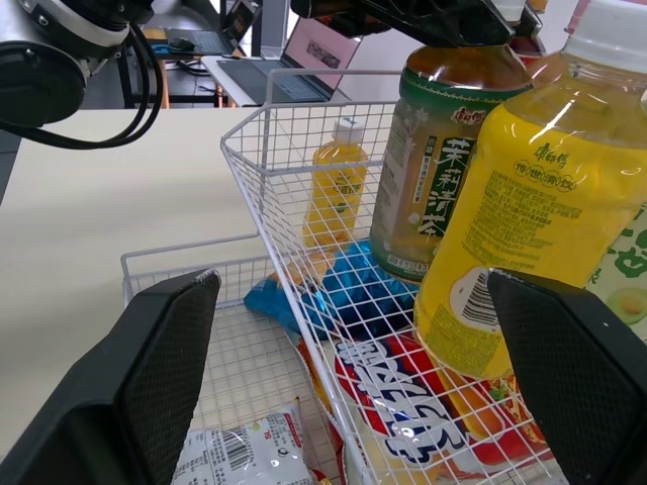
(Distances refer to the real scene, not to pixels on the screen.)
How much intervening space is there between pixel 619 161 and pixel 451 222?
6.3cm

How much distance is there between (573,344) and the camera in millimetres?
69

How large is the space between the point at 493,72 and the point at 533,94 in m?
0.03

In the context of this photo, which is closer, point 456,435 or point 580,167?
point 580,167

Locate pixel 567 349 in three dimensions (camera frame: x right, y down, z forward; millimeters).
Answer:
(44, 19, 71)

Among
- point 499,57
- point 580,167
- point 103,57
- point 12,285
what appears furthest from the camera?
point 12,285

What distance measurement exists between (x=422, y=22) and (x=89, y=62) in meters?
0.23

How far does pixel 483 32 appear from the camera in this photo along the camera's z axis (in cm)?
14.9

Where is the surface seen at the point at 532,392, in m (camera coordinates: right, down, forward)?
(0.043, 0.031, 0.082)

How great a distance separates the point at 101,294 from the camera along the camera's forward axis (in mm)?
369

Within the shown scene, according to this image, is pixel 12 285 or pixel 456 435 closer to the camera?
pixel 456 435

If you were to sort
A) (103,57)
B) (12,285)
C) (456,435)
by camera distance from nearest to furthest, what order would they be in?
(456,435) → (103,57) → (12,285)

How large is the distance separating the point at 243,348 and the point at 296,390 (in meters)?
0.06

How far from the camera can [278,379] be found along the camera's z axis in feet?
1.06

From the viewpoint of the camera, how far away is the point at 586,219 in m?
0.13

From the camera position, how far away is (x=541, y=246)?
139mm

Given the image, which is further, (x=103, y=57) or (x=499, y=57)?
(x=103, y=57)

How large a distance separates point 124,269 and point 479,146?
0.922 feet

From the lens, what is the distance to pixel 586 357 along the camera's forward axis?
0.07 m

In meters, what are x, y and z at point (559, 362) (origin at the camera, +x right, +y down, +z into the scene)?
(0.043, 0.022, 0.073)

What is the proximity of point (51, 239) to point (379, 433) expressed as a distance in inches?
15.23

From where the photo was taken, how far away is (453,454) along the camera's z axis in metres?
0.22

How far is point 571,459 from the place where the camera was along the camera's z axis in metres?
0.07
